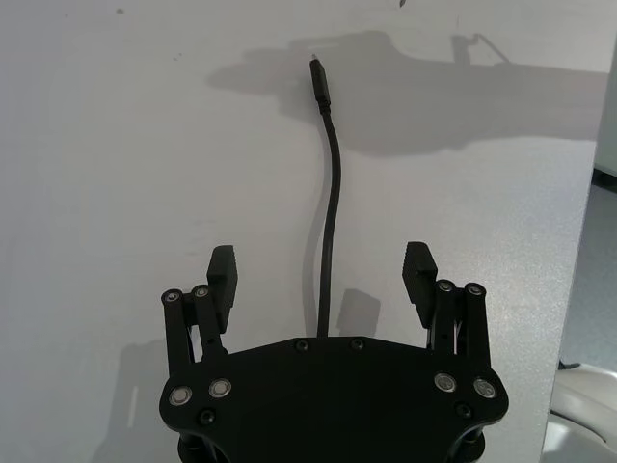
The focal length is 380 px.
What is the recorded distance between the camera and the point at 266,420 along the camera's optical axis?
0.315 feet

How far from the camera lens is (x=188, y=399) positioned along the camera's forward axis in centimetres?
10.2

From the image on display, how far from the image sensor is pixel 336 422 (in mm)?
95

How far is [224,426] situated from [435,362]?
0.200 ft

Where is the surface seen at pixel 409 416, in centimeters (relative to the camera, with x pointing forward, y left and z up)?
(9.6, -2.6, -4.7)

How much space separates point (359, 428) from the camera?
0.094 meters

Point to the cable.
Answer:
[330, 221]

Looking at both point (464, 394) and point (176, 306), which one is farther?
point (176, 306)

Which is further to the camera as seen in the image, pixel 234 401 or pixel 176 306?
pixel 176 306

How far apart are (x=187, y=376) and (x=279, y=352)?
1.06 inches

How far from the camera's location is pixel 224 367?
4.33 inches

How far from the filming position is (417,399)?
10.0cm

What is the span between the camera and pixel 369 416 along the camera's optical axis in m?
0.097

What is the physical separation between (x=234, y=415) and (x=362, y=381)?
36 millimetres

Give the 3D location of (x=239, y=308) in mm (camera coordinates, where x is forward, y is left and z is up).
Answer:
(198, 35, -39)

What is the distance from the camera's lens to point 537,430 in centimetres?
17.4

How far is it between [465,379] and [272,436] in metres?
0.055
